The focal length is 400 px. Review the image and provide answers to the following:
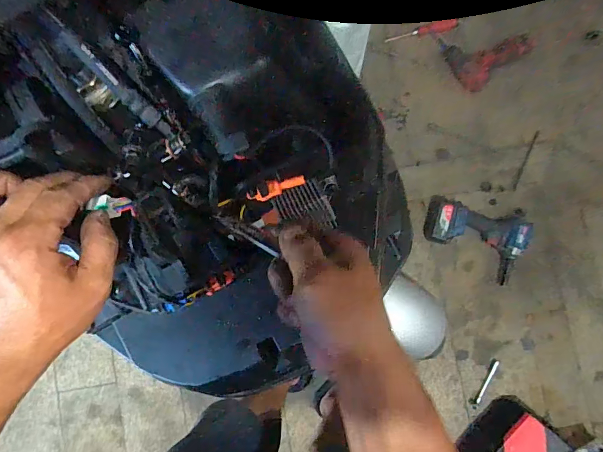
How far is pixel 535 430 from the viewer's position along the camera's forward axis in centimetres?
95.8

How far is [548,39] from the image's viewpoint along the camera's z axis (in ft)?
3.29

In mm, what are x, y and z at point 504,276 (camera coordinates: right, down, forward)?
(518, 130, 1014)

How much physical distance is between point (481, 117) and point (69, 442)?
150.1 cm

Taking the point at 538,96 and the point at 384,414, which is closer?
the point at 384,414

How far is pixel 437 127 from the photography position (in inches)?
42.92

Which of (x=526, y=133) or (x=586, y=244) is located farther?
(x=526, y=133)

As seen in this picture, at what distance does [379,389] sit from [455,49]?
105.0cm

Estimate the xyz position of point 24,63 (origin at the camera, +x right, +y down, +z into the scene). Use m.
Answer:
(-0.177, -0.104, 0.255)

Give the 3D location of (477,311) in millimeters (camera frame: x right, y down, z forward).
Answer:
(456, 222, 1030)

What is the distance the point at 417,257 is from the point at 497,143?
0.37 m

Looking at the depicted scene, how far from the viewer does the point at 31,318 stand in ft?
0.78

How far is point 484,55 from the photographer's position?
41.27 inches

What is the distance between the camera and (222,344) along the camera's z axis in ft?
1.29

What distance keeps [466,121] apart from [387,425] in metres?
1.01

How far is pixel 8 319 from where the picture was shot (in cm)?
23.5

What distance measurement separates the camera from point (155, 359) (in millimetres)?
399

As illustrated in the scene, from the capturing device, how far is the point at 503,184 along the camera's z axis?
3.476ft

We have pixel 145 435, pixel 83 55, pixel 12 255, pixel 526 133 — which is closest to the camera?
pixel 12 255

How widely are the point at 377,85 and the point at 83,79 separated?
100.2 cm

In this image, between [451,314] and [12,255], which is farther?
[451,314]

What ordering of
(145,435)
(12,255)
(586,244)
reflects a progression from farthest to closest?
(145,435) → (586,244) → (12,255)

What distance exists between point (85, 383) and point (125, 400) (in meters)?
0.14
